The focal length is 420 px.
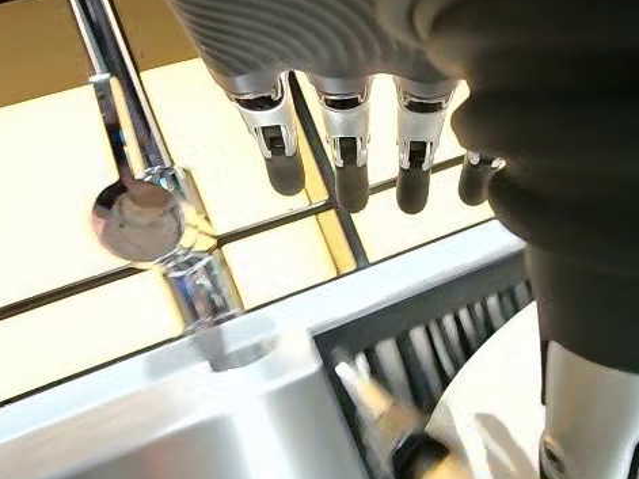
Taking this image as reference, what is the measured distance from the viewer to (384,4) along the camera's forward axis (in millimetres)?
65

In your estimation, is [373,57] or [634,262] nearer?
[634,262]

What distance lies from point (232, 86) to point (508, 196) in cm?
7.3

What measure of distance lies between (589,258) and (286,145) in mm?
122

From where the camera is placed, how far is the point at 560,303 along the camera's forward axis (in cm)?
6.5

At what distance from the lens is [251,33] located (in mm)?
86

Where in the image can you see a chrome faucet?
[143,213]

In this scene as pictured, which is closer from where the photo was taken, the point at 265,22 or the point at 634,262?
the point at 634,262

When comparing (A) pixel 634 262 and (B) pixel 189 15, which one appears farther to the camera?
(B) pixel 189 15

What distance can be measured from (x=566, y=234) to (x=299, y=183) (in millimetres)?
131

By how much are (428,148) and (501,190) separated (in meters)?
0.105

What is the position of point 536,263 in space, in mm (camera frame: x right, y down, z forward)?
(36, 4, 67)

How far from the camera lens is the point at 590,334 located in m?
0.063

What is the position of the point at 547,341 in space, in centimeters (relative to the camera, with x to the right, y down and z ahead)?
(4.1, 1.8, 7.1)

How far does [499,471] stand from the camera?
166mm

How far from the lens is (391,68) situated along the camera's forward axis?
94 millimetres

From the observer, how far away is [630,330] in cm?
5.8

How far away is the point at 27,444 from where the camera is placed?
0.294 metres
